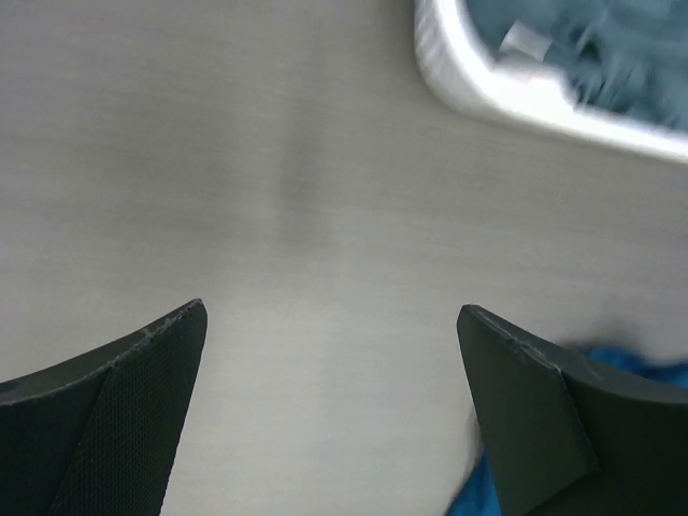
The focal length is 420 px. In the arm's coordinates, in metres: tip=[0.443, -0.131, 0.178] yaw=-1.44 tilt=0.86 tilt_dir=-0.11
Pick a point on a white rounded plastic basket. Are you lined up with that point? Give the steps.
White rounded plastic basket: at (521, 94)
Spot straight below the gripper: (277, 274)
Gap right in the picture ≈ 0.136 m
Gap up in the picture ≈ 0.113 m
Picture right, in the arm's axes = (cos(yaw), sin(yaw)) = (cos(-1.44), sin(-1.44)) = (0.130, -0.991)
Picture up, in the arm's axes = (-sin(yaw), cos(yaw)) = (0.991, 0.130)
Move = gap right * picture right + gap up * picture up = 0.136 * (0.130, -0.991) + 0.113 * (0.991, 0.130) = (0.130, -0.120) m
Target = tip + move = (0.443, -0.131) + (0.130, -0.120) = (0.573, -0.251) m
Length of the move = sqrt(0.130^2 + (-0.120)^2) = 0.177 m
Lined up (within 0.02 m)? 0.177 >= 0.02, so no
